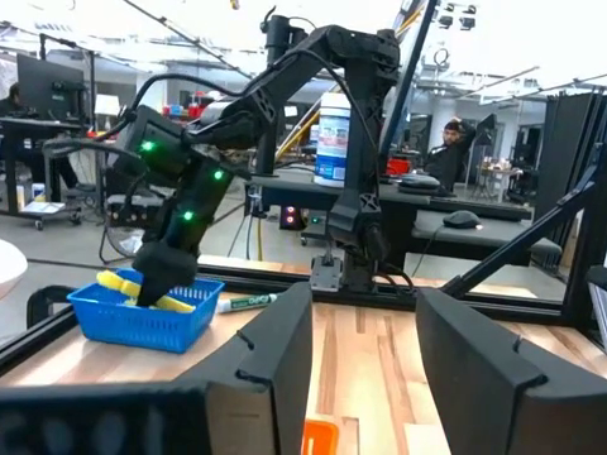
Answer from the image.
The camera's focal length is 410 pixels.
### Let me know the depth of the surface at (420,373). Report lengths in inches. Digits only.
18.7

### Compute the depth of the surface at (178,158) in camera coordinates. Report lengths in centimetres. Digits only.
46.1

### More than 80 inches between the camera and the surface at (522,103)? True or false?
true

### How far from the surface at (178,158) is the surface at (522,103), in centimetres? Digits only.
443.6

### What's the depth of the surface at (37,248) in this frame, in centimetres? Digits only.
316.3

